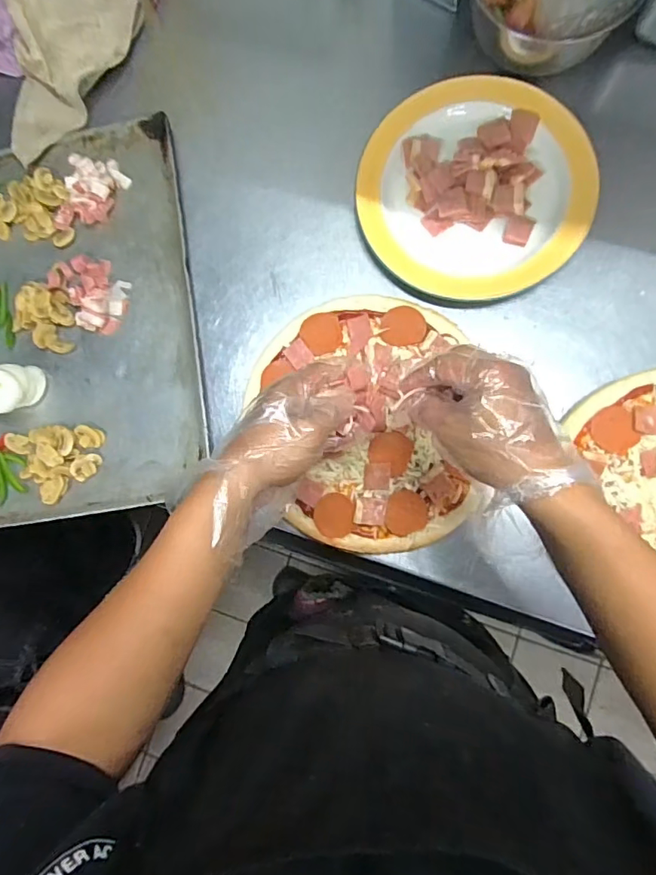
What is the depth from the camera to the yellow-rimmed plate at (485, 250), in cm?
54.6
